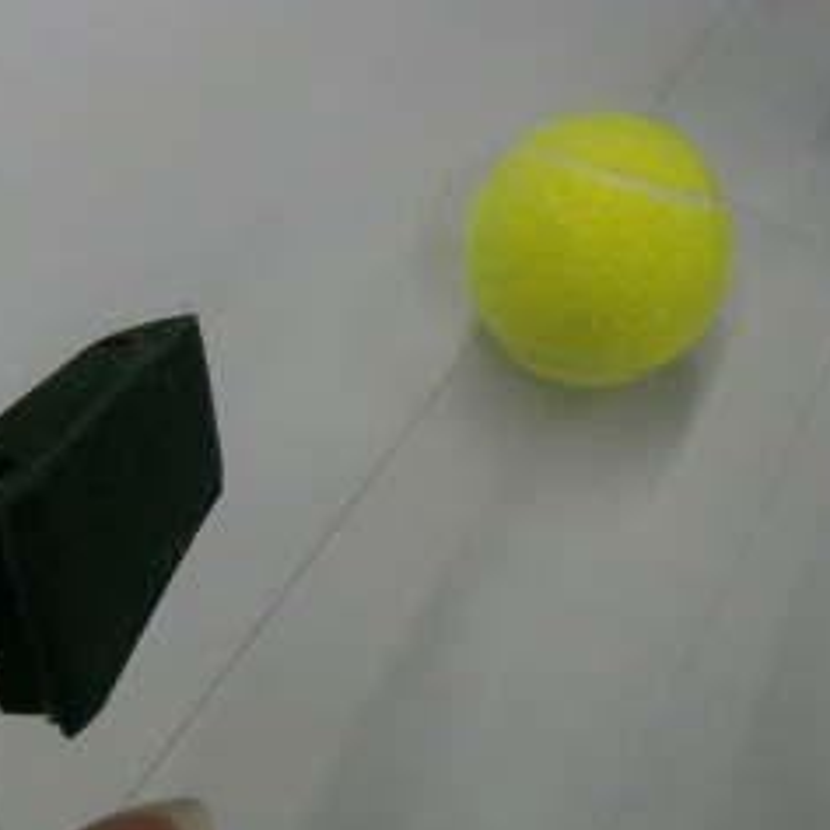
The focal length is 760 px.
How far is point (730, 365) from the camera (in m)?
0.224
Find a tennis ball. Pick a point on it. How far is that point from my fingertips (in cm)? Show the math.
Where the fingertips would meet: pixel (527, 387), depth ≈ 10.8 cm
Tennis ball: pixel (600, 225), depth ≈ 16.4 cm
Ahead = object depth − fingertip depth = 16.4 − 10.8 = 5.6 cm
Right of the fingertips ≈ 1.8 cm
Down from the fingertips ≈ -3.7 cm
Distance = √(ahead² + right² + down²) = √(5.6² + 1.8² + (-3.7)²) = 6.9 cm
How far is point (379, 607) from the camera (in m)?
0.182
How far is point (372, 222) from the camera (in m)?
0.235
